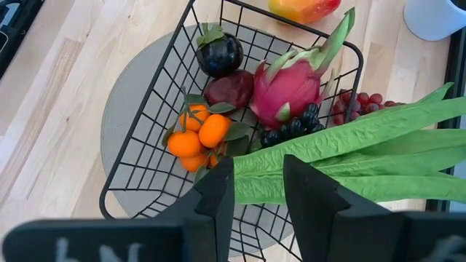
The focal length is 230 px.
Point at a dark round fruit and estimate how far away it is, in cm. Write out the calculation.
Position in the image: (219, 55)
Edge pixels: (201, 69), (240, 44)
Size in pixels = sqrt((240 - 201)**2 + (69 - 44)**2) = 46 px
Physical size ~ 6.3 cm
Depth = focal length * physical size / size in pixels = 230 * 6.3 / 46 = 31.5 cm
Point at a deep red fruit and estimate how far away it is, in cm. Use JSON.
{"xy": [362, 97], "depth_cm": 37.2}
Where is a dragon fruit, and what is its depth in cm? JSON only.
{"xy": [287, 83], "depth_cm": 28.9}
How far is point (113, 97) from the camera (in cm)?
37.5
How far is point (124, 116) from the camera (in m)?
0.371
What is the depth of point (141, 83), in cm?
38.2
